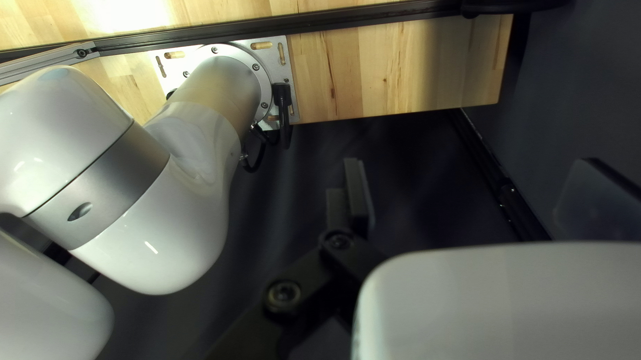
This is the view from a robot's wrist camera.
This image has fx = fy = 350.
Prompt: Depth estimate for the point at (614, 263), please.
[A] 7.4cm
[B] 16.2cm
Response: A

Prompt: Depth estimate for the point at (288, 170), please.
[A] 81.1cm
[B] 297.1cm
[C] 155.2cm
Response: A

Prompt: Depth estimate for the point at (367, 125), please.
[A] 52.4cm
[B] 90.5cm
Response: B

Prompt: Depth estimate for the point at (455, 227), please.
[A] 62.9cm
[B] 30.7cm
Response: A

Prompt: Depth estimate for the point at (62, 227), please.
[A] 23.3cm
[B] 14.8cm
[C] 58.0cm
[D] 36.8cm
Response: A

